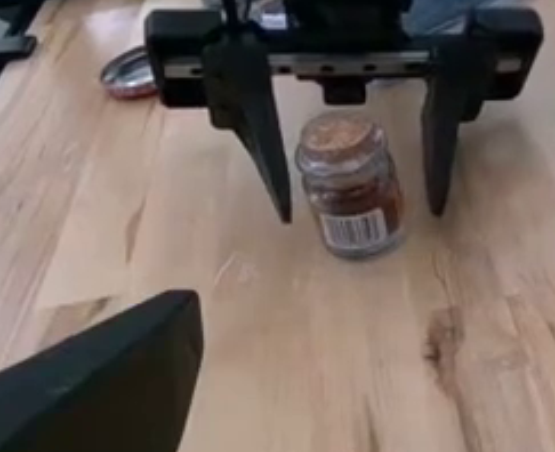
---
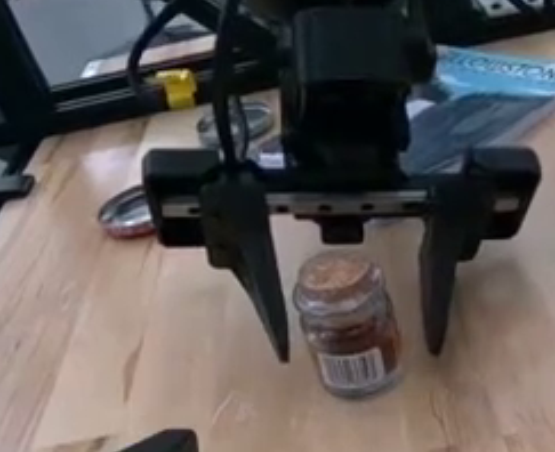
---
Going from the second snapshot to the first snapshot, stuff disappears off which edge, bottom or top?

top

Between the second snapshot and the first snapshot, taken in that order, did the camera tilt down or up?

down

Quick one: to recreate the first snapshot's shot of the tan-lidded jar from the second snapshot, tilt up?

no

